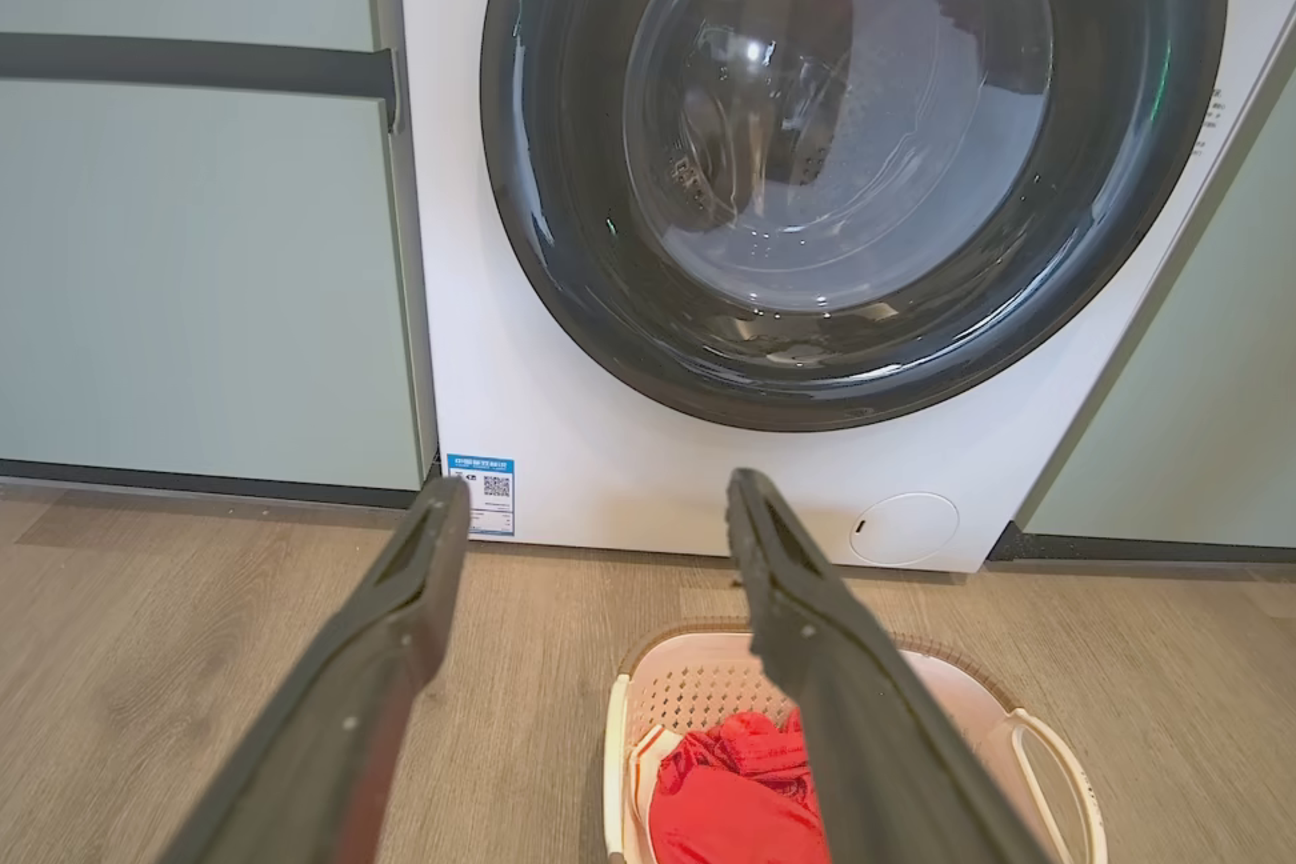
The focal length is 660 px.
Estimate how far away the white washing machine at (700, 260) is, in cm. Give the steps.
True size ≈ 59.9 cm
Opposite edges: (423, 260), (1164, 260)
Size in pixels = 1164 - 423 = 741 px
Distance from the camera = focal length · true size / size in pixels = 660 · 59.9 / 741 = 53.4 cm
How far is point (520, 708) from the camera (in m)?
0.587
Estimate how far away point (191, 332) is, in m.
0.574
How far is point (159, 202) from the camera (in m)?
0.502
